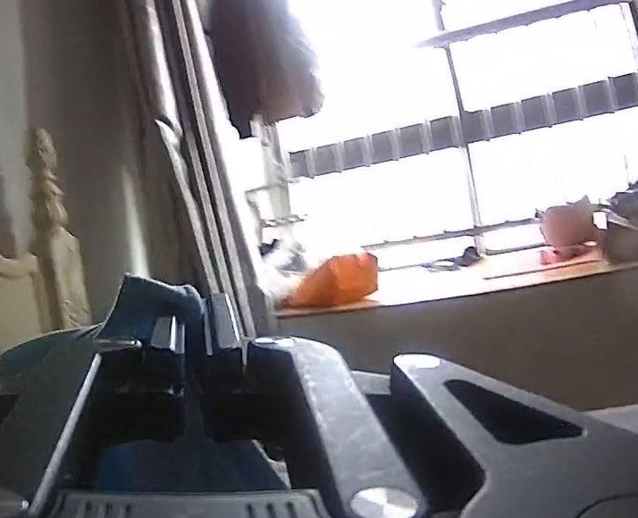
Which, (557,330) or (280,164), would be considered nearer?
(557,330)

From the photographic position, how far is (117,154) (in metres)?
2.15

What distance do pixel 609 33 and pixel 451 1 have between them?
656 mm

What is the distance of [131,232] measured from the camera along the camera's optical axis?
2.15m

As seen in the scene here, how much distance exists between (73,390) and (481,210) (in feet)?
8.68

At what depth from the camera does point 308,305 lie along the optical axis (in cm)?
232.4

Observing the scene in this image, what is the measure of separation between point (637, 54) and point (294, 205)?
1.57m

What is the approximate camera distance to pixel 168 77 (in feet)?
6.87

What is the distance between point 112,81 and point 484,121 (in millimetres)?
1442

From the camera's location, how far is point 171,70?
6.957 feet

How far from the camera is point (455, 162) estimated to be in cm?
265.5

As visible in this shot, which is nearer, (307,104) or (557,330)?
(557,330)

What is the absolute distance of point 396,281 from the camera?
8.111 feet

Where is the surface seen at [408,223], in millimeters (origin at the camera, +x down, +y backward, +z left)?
(-138, -2739, -368)

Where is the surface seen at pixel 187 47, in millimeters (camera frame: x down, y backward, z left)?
(-692, -2099, 423)

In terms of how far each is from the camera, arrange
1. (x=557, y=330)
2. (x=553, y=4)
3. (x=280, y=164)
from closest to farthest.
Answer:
(x=557, y=330) → (x=553, y=4) → (x=280, y=164)

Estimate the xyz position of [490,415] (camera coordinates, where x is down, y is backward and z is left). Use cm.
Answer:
(2.2, -8.9, -2.4)

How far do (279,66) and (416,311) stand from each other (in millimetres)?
1036

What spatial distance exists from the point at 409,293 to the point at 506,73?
0.99 metres

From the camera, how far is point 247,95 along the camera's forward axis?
2.44 meters

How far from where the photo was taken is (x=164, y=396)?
0.10 meters

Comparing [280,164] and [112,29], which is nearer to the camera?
[112,29]

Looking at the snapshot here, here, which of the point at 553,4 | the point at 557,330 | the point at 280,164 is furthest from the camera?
the point at 280,164
